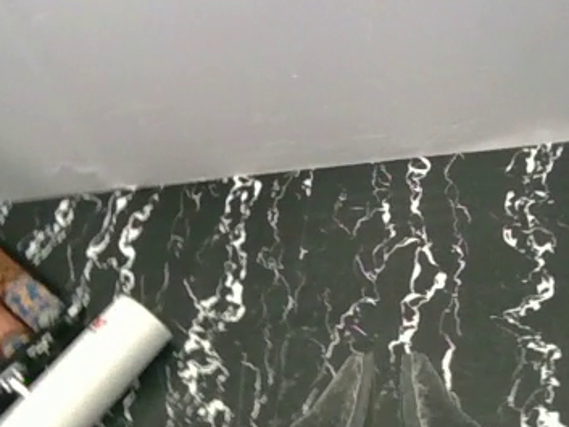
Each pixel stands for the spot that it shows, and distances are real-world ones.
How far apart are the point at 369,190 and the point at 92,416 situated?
0.38 metres

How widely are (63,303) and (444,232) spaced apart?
0.41m

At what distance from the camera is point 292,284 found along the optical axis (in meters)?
0.75

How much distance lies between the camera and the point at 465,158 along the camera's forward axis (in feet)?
2.62

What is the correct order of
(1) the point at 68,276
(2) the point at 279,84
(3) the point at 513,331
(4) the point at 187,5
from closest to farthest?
1. (3) the point at 513,331
2. (4) the point at 187,5
3. (2) the point at 279,84
4. (1) the point at 68,276

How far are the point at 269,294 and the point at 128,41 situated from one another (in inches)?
11.93

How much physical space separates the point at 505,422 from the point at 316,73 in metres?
0.42

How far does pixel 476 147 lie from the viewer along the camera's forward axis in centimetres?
80.5

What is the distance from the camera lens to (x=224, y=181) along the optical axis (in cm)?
88.9

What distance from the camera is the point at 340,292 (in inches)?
28.43

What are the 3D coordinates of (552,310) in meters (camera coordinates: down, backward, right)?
(0.092, -0.634, 0.256)

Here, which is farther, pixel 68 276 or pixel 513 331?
pixel 68 276

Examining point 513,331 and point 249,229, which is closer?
point 513,331

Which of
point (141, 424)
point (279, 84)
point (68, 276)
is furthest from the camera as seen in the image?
point (68, 276)

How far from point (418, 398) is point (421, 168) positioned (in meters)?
0.71

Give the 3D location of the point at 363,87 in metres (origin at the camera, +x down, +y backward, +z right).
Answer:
(-0.137, -0.777, 0.089)

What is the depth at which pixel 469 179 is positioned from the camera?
2.546ft

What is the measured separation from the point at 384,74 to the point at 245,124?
0.576 ft

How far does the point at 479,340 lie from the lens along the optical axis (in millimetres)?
636

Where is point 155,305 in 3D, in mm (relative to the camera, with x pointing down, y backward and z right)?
(102, -785, -137)

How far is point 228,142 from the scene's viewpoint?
2.822 feet

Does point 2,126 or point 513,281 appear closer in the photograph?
point 513,281

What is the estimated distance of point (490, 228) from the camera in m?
0.72
